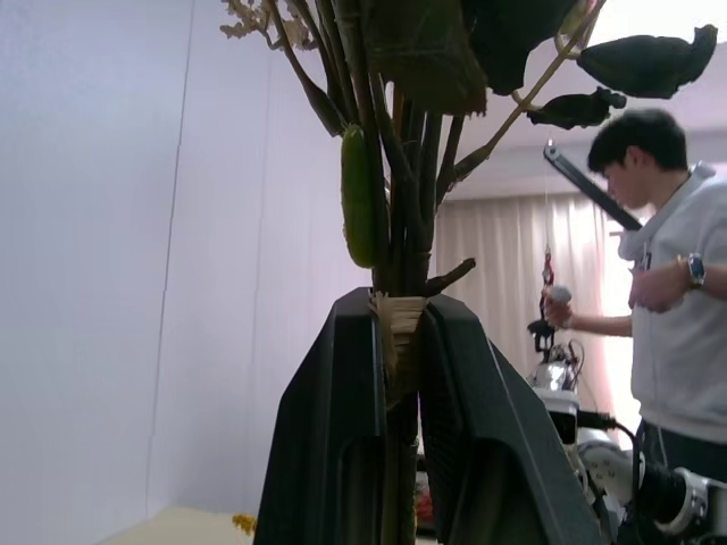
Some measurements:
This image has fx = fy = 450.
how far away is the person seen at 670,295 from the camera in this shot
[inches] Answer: 37.5
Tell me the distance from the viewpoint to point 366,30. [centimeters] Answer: 8.1
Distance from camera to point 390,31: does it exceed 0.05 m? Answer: yes
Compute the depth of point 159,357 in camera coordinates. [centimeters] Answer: 82.2
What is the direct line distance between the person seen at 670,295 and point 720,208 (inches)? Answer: 10.1
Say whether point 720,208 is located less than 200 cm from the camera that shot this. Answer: yes
